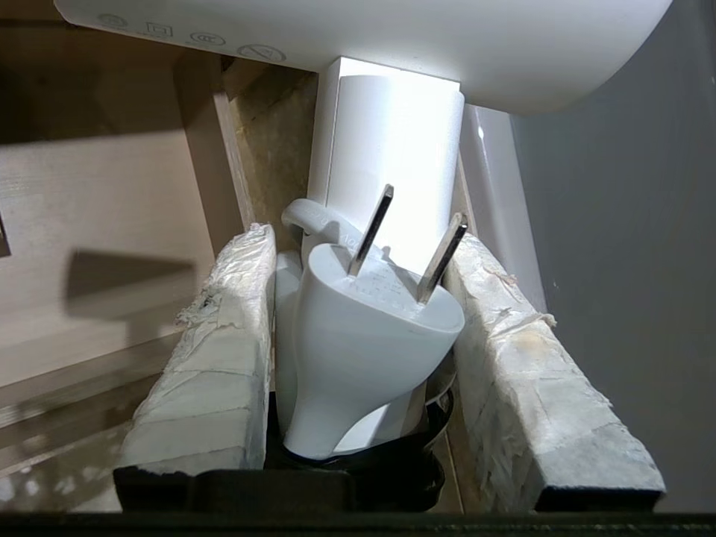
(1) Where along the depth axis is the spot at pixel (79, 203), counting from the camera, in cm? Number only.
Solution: 55.1
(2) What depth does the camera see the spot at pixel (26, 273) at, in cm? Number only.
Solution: 51.5
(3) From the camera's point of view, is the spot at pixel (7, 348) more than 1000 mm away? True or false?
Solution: False
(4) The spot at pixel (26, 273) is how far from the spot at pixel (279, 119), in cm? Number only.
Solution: 35.1
